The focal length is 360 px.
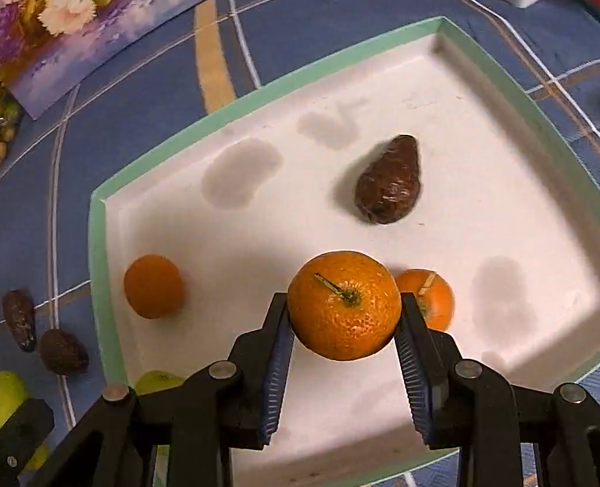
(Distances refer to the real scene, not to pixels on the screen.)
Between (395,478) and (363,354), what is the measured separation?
4.11 inches

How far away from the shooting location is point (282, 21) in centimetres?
27.6

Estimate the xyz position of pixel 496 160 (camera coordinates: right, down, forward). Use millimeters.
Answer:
(115, -48, 183)

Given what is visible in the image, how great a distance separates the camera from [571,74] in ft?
0.594

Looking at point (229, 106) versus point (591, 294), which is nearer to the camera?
point (591, 294)

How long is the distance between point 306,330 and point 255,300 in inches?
4.02

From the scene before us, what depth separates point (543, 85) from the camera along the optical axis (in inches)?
7.36

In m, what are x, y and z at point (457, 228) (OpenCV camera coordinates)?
(0.085, -0.007, 0.180)

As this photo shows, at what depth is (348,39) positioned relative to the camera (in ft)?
0.807

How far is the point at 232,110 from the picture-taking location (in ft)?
0.738

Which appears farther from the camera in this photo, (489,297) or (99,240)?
(99,240)

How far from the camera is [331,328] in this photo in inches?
3.94

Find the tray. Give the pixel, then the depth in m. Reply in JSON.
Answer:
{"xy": [278, 85], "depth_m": 0.218}

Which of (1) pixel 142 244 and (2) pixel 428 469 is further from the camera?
(1) pixel 142 244

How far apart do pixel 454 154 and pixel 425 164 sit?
19 mm

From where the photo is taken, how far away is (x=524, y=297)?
0.515ft

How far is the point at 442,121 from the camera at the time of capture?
202mm

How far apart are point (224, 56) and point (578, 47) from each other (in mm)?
301

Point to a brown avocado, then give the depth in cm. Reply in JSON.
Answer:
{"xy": [388, 182], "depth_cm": 16.9}
